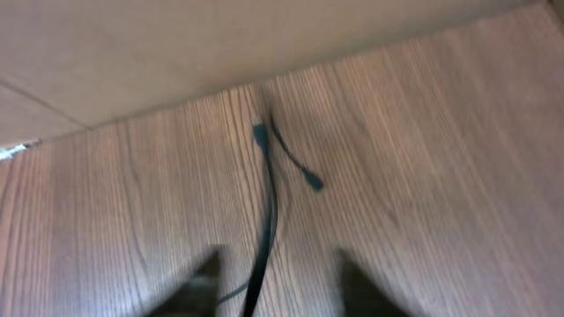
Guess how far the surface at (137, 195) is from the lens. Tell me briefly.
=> Approximately 13.9 inches.
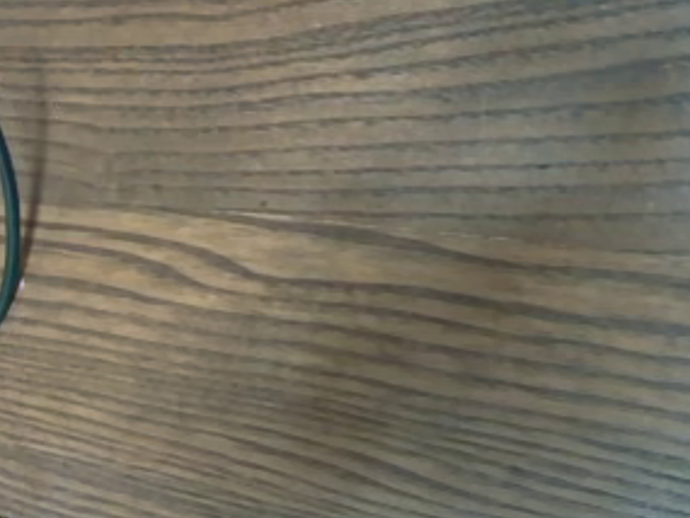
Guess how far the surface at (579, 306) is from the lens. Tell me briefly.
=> Approximately 6.4 inches.
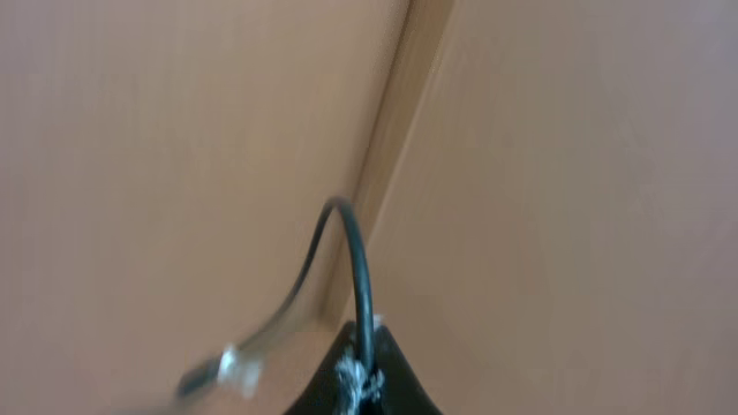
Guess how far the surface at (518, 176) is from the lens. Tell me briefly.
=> Approximately 18.5 inches.
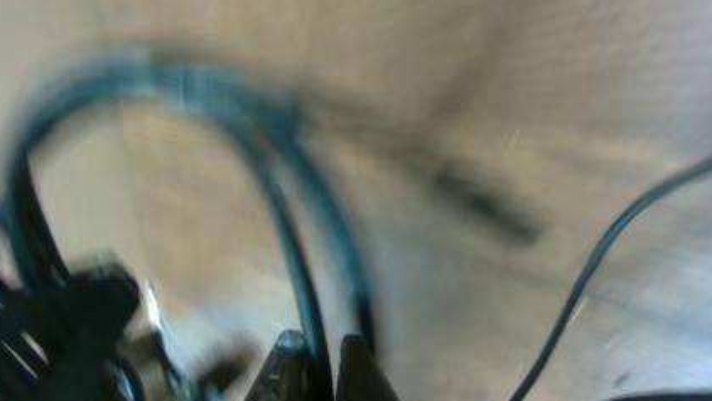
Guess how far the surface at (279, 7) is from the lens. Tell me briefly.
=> Approximately 15.7 inches.
